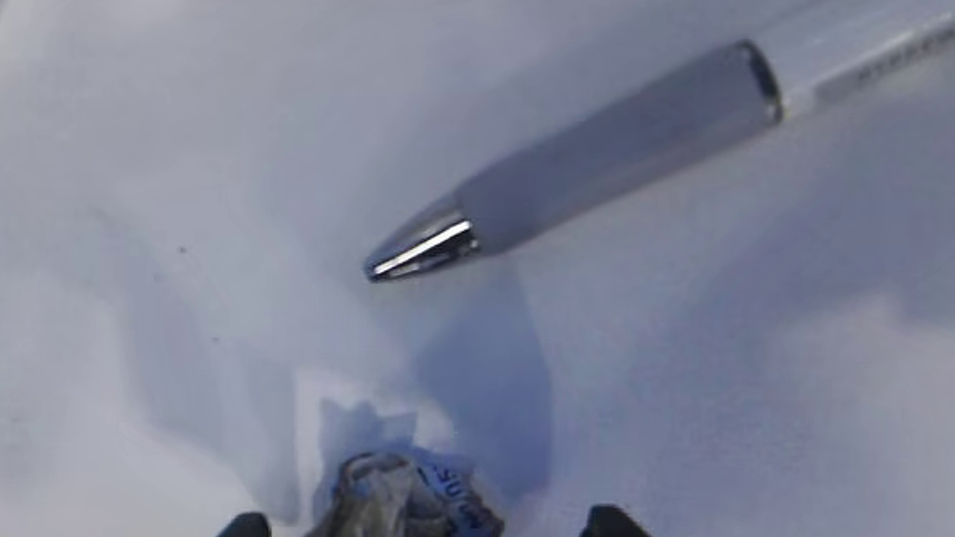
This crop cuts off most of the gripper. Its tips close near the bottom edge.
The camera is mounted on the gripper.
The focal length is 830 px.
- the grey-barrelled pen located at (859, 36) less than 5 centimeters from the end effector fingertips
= No.
